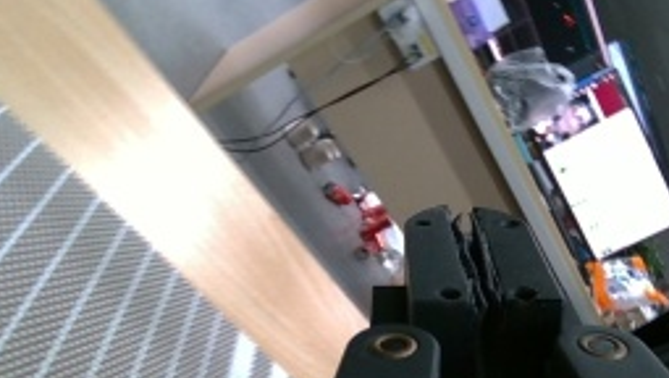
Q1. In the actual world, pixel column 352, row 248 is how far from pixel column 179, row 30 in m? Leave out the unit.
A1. 0.98

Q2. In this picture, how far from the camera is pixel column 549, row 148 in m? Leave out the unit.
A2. 1.92

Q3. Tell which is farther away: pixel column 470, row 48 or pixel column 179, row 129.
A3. pixel column 470, row 48

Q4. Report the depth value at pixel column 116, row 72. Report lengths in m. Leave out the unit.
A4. 0.25

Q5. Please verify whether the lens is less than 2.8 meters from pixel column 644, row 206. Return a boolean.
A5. true

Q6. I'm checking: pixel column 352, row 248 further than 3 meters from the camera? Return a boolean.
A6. false

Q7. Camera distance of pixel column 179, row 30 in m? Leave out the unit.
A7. 1.87

